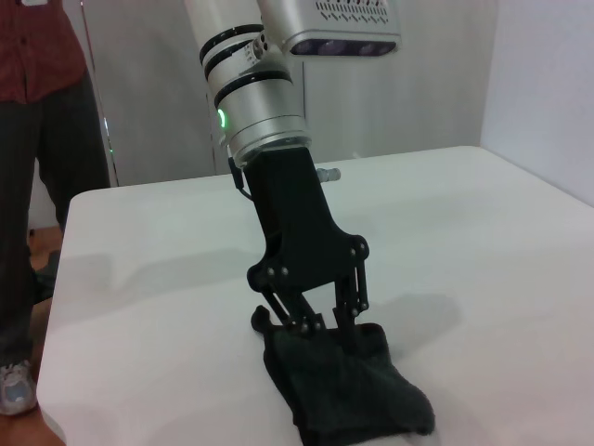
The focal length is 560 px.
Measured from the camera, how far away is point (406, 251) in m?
0.57

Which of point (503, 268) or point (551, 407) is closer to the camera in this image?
point (551, 407)

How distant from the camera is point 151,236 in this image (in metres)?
0.61

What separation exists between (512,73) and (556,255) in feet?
0.97

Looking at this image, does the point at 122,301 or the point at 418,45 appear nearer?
the point at 122,301

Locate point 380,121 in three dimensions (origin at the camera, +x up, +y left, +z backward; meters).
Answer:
(0.262, -0.196, -1.416)

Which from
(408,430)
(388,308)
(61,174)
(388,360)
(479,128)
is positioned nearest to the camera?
(408,430)

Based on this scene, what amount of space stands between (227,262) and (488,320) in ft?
0.82

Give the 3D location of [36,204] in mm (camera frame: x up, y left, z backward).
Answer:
(74, 961, -2047)

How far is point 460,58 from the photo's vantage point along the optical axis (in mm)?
1077

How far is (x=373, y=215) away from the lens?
2.122ft

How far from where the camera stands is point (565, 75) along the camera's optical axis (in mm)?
663

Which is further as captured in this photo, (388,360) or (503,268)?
(503,268)

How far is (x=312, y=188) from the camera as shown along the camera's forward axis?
0.35m

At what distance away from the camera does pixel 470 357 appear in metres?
0.43

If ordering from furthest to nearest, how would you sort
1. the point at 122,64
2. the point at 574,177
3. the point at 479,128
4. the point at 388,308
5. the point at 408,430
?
the point at 122,64, the point at 479,128, the point at 574,177, the point at 388,308, the point at 408,430

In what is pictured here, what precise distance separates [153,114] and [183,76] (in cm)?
16.5

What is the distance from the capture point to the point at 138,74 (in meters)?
1.82

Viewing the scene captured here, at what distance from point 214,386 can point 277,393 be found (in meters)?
0.05

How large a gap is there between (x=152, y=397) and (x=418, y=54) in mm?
1014

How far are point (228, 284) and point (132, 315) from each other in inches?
3.52

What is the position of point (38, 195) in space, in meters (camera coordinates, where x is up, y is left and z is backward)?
(0.106, 0.948, -2.033)

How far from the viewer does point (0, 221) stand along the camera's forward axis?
122.8 centimetres
